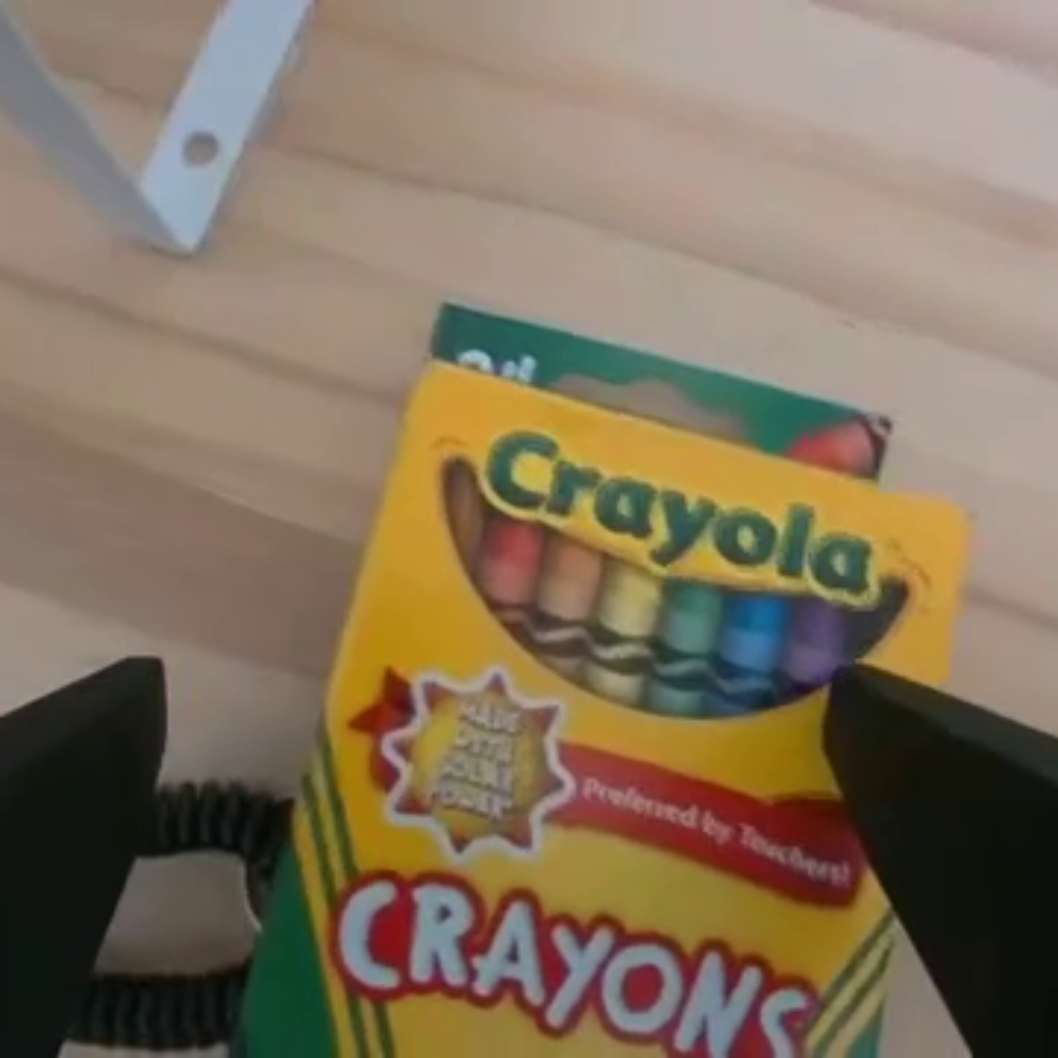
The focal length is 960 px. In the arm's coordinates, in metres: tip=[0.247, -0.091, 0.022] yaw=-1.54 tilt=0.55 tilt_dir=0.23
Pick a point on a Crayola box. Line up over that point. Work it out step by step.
Crayola box: pixel (609, 733)
Going straight down, the gripper lands at: (518, 698)
Offset right in the picture ~ 0.011 m
Offset up in the picture ~ -0.003 m
Picture right, in the arm's axes = (cos(yaw), sin(yaw)) = (cos(-1.54), sin(-1.54)) = (0.031, -1.000)
Picture up, in the arm's axes = (-sin(yaw), cos(yaw)) = (1.000, 0.031)
Move = offset right * picture right + offset up * picture up = 0.011 * (0.031, -1.000) + (-0.003) * (1.000, 0.031) = (-0.003, -0.011) m
New position = tip + move = (0.247, -0.091) + (-0.003, -0.011) = (0.244, -0.102) m
Distance to move = sqrt((-0.003)**2 + (-0.011)**2) = 0.011 m
Lined up before the move (within 0.02 m)? 0.011 < 0.02, so yes
